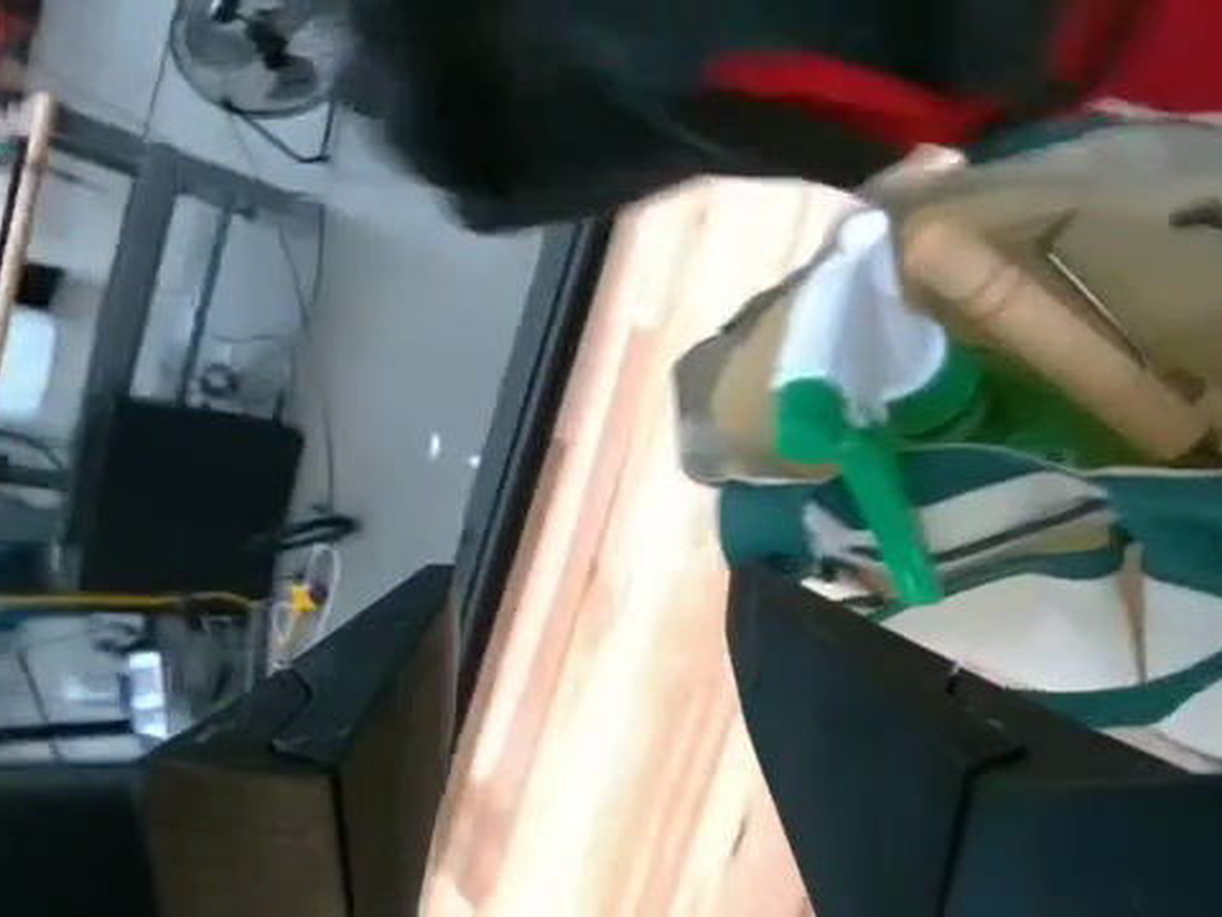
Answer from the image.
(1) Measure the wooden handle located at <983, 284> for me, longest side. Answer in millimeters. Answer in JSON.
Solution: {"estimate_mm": 96}
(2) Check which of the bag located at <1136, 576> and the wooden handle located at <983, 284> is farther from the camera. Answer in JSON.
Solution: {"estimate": "wooden handle"}
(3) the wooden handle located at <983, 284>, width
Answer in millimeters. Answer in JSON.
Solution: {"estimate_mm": 18}
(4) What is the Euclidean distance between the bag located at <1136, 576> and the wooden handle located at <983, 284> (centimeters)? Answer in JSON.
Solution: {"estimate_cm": 8.1}
